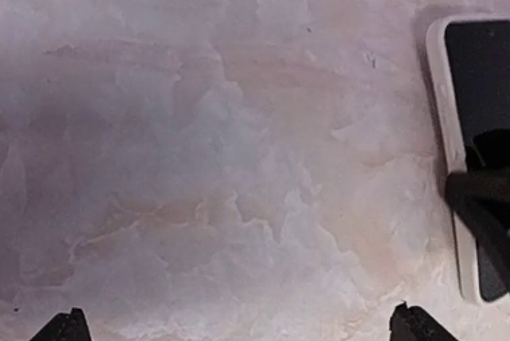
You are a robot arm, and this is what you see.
With the camera held level facing south, which way from centre lies the phone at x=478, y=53, west or east? Answer in JSON.
Answer: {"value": "west"}
A hand reaching in from which edge of the photo is less likely to knock the phone, right or left? Answer in JSON.
Answer: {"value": "left"}
